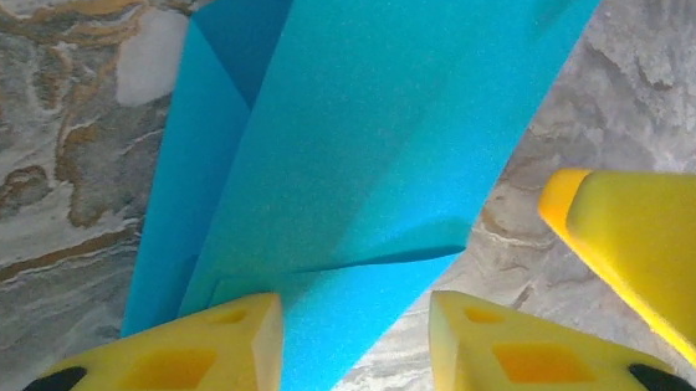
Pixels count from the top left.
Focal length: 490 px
wrist-cam vertical offset from the gripper's centerline to the sheet @ column 415, row 61:
5 cm up.
the sheet @ column 415, row 61 depth from viewpoint:
9 cm.
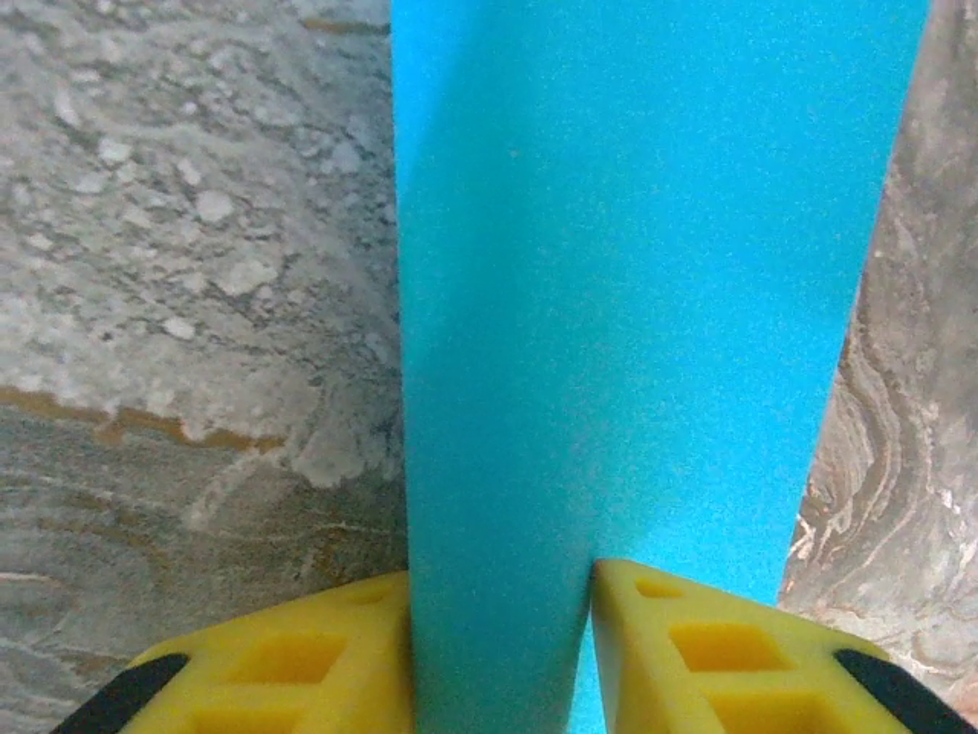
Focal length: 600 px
wrist-cam vertical offset from the gripper's centerline to the paper @ column 642, row 306:
4 cm up.
the paper @ column 642, row 306 depth from viewpoint:
8 cm.
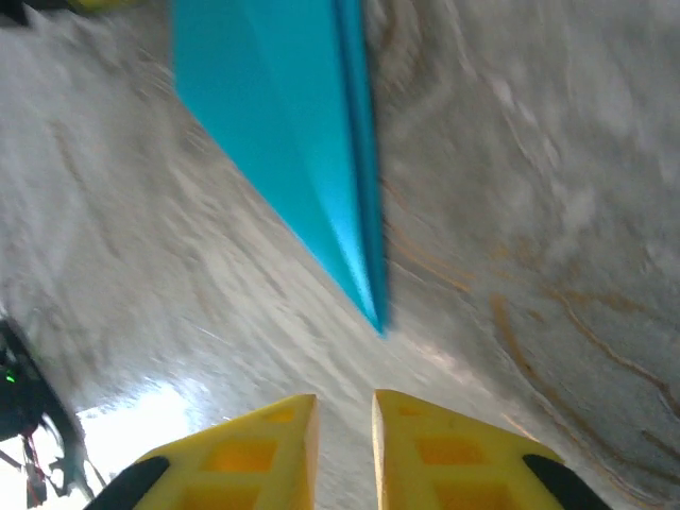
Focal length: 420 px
wrist-cam vertical offset from the gripper's centerline to the paper plane @ column 298, row 138:
5 cm up.
the paper plane @ column 298, row 138 depth from viewpoint:
14 cm.
